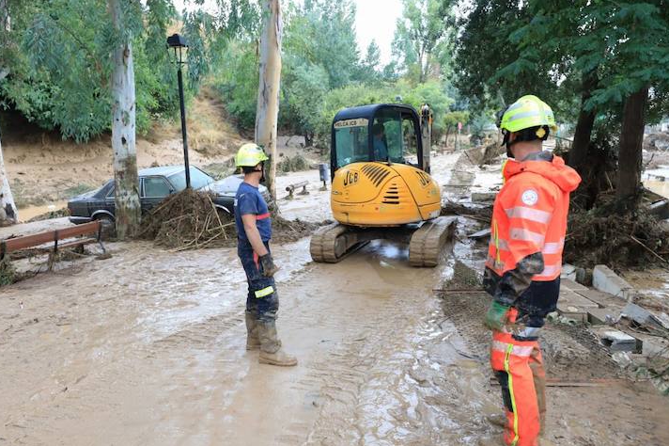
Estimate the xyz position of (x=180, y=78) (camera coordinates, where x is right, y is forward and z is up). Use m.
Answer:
(-3.32, 10.77, 3.10)

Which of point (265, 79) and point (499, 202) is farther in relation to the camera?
point (265, 79)

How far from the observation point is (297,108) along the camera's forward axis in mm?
35990

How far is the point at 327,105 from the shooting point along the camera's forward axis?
35.3 m

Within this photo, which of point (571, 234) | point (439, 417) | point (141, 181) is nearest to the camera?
point (439, 417)

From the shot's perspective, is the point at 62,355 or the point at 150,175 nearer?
the point at 62,355

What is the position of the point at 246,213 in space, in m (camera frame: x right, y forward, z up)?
(-0.77, 4.38, 0.09)

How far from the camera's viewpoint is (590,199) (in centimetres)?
1181

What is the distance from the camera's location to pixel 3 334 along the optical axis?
5530 millimetres

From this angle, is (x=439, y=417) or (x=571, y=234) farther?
(x=571, y=234)

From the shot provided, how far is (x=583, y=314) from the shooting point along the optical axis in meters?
5.54

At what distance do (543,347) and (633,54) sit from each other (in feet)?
10.1

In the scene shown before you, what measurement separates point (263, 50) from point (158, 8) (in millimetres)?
2547

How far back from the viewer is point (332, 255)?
27.2ft

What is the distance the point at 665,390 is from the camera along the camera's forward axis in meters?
3.94

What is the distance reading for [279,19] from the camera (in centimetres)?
1147

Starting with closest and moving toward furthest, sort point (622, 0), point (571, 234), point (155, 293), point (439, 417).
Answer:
point (439, 417) < point (622, 0) < point (155, 293) < point (571, 234)

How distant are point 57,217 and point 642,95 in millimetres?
14768

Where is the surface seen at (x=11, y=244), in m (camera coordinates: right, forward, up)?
(-4.93, 7.43, -0.32)

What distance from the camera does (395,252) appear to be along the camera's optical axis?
30.5 ft

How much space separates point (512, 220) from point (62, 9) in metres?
11.0

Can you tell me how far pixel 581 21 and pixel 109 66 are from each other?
8.70m

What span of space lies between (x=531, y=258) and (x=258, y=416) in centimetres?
223
